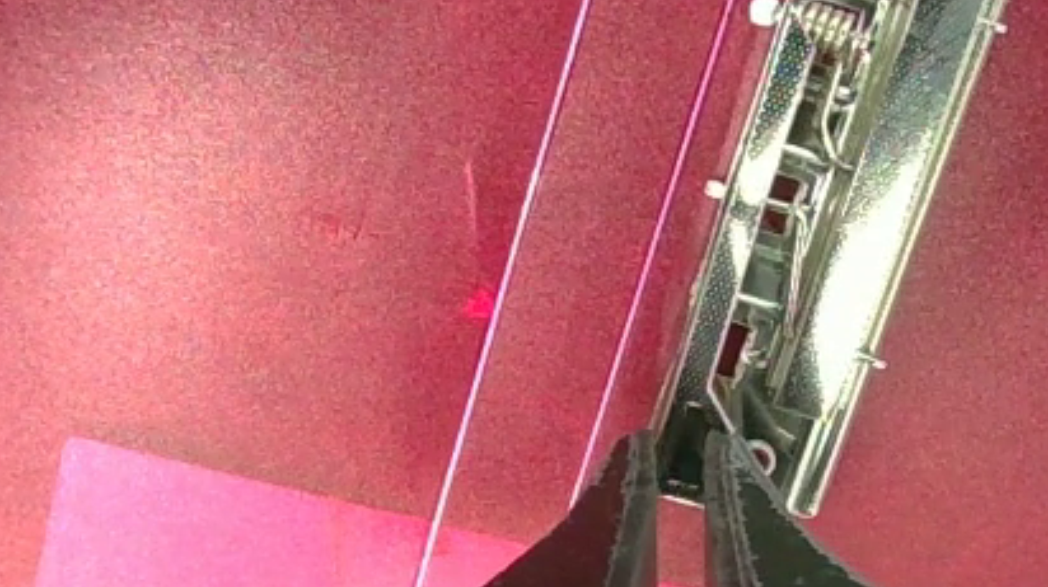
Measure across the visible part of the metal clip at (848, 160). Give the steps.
Real size ≈ 2.7 cm
Edges: (747, 124), (931, 190)
Size in the image = √((931 - 747)² + (190 - 124)²) = 195 px
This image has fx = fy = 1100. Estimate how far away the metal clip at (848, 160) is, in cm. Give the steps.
Distance = focal length × real size / size in the image = 1100 × 2.7 / 195 = 15.2 cm
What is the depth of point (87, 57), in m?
0.144
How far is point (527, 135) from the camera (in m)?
0.151
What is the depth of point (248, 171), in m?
0.149
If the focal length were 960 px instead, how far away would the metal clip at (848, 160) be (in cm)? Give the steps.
Distance = focal length × real size / size in the image = 960 × 2.7 / 195 = 13.3 cm
